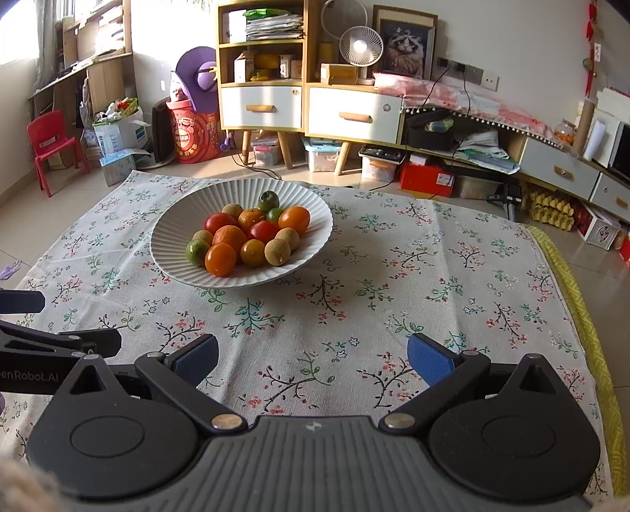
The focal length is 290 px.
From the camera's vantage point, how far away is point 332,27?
93.4 centimetres

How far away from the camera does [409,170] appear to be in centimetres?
111.1

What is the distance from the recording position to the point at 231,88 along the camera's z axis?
1027 millimetres

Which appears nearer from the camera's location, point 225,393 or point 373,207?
point 225,393

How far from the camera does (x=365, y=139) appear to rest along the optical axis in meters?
1.07

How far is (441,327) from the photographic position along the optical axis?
0.26 meters

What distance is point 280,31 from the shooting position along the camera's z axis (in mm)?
829

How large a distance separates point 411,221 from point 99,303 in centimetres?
41.8

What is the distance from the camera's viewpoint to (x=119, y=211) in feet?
1.35

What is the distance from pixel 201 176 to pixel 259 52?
626mm

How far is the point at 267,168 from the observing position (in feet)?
4.19

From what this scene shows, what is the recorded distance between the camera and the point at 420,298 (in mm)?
286

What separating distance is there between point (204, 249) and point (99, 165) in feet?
5.84

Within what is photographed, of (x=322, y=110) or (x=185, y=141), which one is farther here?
(x=185, y=141)

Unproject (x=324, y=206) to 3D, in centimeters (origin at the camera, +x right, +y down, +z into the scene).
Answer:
(1.5, -7.2, 34.0)

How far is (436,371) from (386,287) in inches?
8.15

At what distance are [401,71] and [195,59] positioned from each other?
931 millimetres

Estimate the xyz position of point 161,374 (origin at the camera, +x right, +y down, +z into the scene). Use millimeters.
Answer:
(-42, 30, 71)

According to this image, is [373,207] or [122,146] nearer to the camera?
[373,207]

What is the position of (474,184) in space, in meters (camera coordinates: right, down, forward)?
(0.700, -0.358, 1.094)

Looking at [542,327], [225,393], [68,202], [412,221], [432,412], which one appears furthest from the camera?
[68,202]

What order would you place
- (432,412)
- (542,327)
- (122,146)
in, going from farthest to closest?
(122,146), (542,327), (432,412)

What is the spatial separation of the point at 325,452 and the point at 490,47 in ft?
5.02
